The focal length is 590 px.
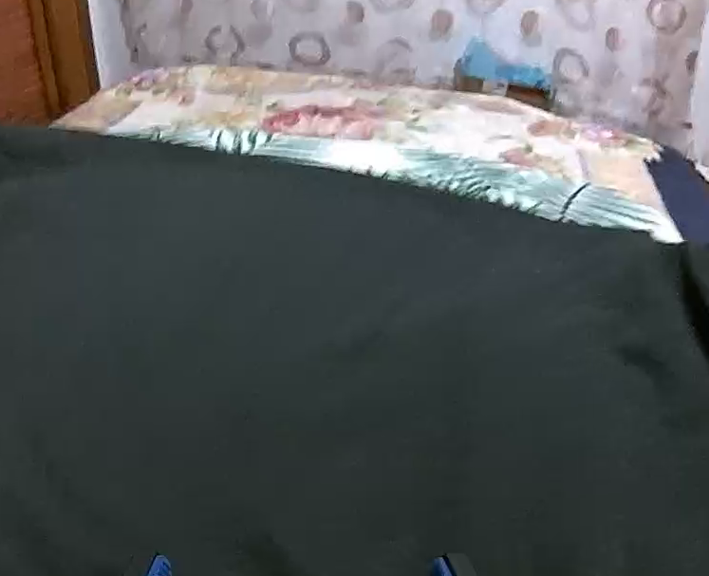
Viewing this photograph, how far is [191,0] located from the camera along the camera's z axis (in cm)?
205.6

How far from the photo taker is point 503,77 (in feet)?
6.13

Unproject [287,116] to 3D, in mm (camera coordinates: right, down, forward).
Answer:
(-140, -385, 1316)

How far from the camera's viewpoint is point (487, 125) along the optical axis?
133.0cm

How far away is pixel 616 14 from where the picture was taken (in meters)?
1.77

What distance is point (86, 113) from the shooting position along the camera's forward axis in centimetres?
136.7

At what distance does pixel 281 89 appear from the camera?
148.3cm

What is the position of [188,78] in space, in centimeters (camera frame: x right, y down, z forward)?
(-43.5, -59.7, 158.2)

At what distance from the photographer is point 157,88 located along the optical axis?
1.50 m

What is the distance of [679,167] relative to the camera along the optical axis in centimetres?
131.1

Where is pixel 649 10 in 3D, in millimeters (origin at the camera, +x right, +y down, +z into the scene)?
(979, -981, 1725)

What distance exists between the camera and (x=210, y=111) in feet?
4.42
